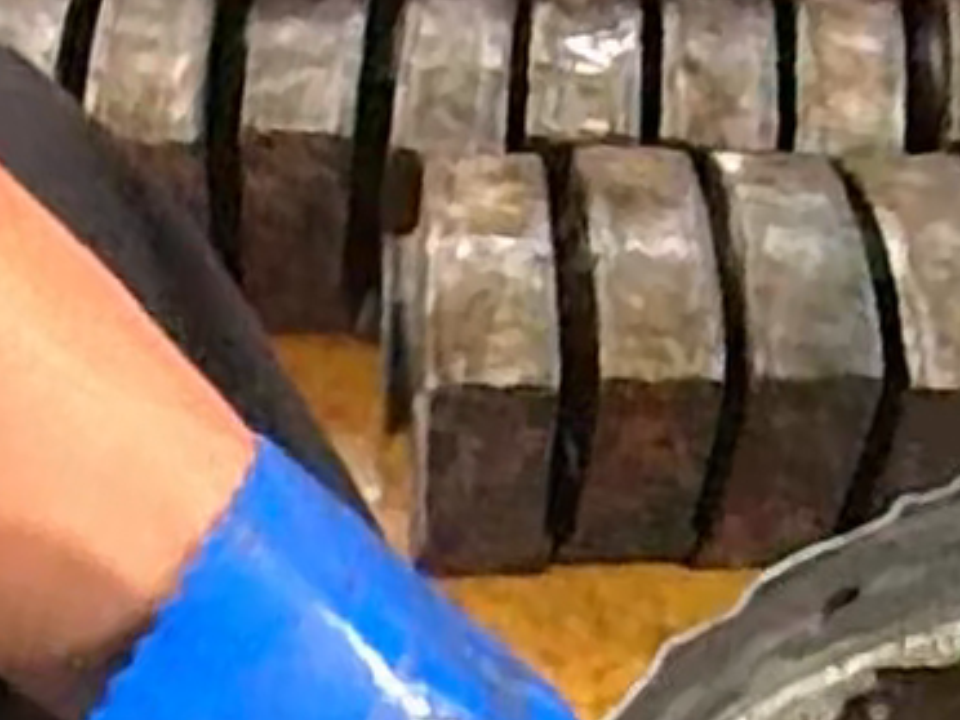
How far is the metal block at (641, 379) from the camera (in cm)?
97.5
